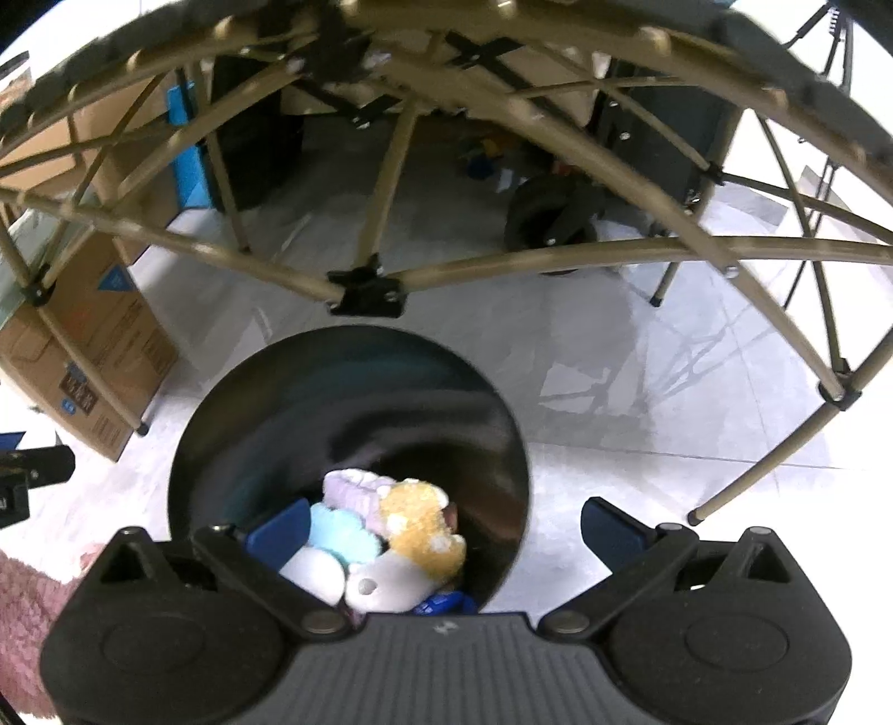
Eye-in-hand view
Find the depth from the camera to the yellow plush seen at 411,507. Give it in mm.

359 mm

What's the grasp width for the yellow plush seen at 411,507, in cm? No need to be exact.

5 cm

